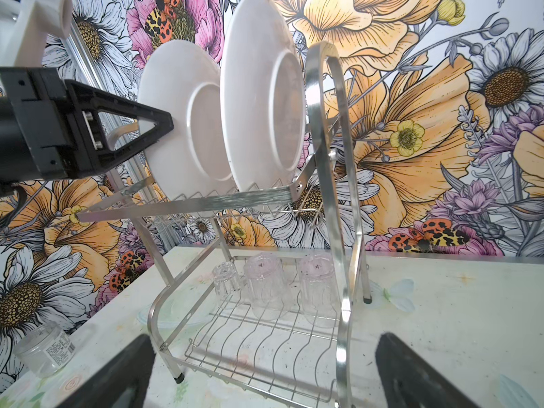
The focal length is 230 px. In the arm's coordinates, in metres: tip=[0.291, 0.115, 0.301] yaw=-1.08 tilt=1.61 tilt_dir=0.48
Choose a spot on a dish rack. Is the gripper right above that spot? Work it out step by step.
Dish rack: at (311, 381)
Going straight down, the gripper lands: below the image
Gap right in the image ≈ -0.002 m
Gap up in the image ≈ 0.164 m
Image right, in the arm's axes = (cos(yaw), sin(yaw)) = (cos(-1.08), sin(-1.08)) = (0.471, -0.882)
Image up, in the arm's axes = (-sin(yaw), cos(yaw)) = (0.882, 0.471)
Move = gap right × image right + gap up × image up = -0.002 × (0.471, -0.882) + 0.164 × (0.882, 0.471) = (0.144, 0.079) m
Target = tip + move = (0.291, 0.115) + (0.144, 0.079) = (0.435, 0.194) m
Length of the move = √(0.144² + 0.079²) = 0.164 m
Lined up (within 0.02 m)? 0.164 ≥ 0.02, so no
